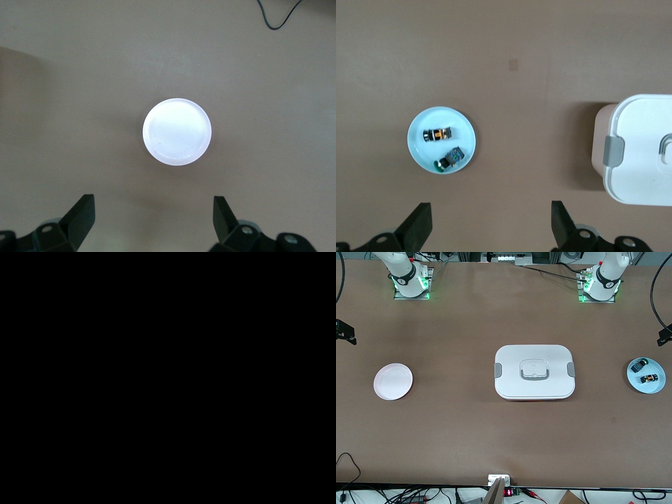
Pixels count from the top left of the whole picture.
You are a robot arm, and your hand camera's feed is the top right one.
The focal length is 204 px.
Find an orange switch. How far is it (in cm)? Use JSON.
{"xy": [437, 134], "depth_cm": 53.0}
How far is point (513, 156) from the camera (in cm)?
57.4
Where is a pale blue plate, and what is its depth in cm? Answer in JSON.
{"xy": [463, 130], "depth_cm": 56.1}
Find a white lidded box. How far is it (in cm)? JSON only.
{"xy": [645, 157], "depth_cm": 41.8}
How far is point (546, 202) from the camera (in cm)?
59.3
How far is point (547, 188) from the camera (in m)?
0.588
